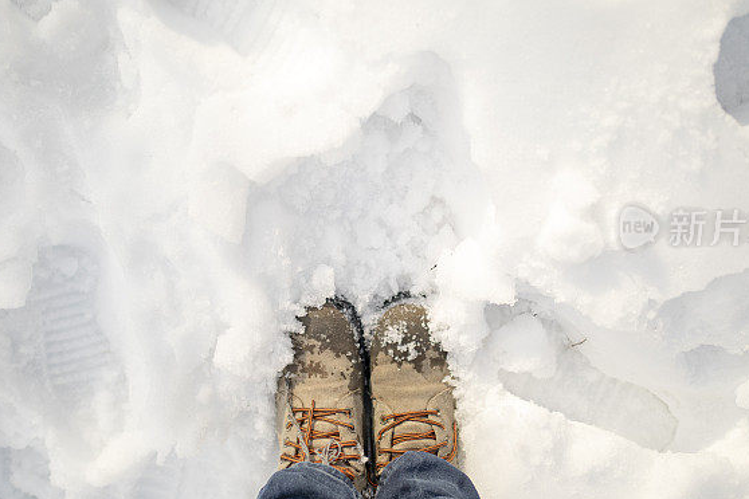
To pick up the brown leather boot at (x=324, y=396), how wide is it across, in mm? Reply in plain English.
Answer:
To fit around the brown leather boot at (x=324, y=396), the fingers should spread 111mm.
